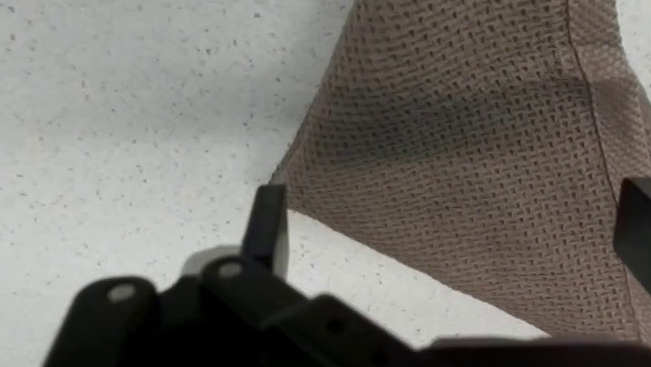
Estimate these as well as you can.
how far is the surface at x=582, y=294 from the surface at x=450, y=232 in real life
Measure in centimeters. Don't use digits.
=> Seven centimetres
Estimate the true distance between the surface at x=373, y=224 and the surface at x=536, y=142. Measure in centimeters. Don't use digits.
=> Eight centimetres
From where this photo was taken, how far away is the surface at x=97, y=84? Measure in centimeters. Don't use digits.
=> Twenty-nine centimetres
Measure the straight-line distance from the surface at x=97, y=84 to the surface at x=546, y=7. Measure in centimeters. Don't use digits.
=> Twenty centimetres
What distance separates the surface at x=546, y=7 from the camera? Measure in centimeters. Don't use digits.
=> Twenty-two centimetres
Need depth of the surface at x=536, y=142 from the camera. Measure in centimeters. Don't use digits.
=> Twenty-six centimetres
Need depth of the surface at x=582, y=294 from the camera. Measure in centimeters. Don't use digits.
=> Thirty centimetres
